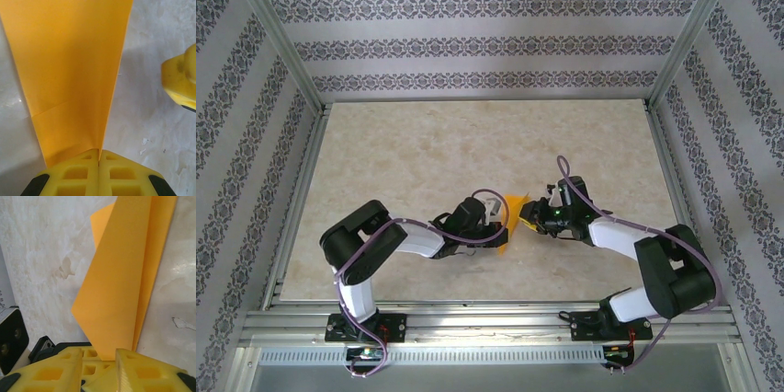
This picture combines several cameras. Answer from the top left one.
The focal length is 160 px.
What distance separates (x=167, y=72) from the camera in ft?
0.29

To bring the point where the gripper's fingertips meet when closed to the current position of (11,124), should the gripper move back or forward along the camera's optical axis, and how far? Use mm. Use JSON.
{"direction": "back", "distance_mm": 18}

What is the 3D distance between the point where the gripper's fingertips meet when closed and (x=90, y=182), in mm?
35

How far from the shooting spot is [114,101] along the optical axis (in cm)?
12.8

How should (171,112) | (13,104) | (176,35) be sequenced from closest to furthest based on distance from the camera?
(13,104) < (171,112) < (176,35)

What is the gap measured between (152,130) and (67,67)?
0.371ft

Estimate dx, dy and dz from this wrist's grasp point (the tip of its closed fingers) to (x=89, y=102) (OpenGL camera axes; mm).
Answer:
(-6, 32, -14)

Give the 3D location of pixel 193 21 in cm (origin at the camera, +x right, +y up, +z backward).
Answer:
(18.3, 14.8, -30.7)

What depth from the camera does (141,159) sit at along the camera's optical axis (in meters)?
0.15

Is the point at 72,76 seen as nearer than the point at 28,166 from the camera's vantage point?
No

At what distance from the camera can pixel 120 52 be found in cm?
13.8

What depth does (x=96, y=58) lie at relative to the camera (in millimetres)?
115

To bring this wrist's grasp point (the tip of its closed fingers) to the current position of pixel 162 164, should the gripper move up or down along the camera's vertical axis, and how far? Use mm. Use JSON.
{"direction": "down", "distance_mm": 37}

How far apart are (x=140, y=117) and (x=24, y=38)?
0.12 meters

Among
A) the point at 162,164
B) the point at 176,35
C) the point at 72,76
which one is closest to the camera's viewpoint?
the point at 72,76

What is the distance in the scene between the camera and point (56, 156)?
3.51 inches

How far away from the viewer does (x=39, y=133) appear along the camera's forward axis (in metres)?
0.08

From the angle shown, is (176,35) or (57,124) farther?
(176,35)

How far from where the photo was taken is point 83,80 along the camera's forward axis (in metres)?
0.10

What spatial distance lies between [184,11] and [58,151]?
307 millimetres

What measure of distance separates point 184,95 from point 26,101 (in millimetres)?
83

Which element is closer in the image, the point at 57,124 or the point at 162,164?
the point at 57,124

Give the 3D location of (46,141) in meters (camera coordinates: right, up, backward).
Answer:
(-0.028, -0.023, -0.086)

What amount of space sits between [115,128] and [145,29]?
0.12 meters

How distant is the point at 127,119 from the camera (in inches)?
5.41

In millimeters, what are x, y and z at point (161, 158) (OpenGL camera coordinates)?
(70, -66, -173)
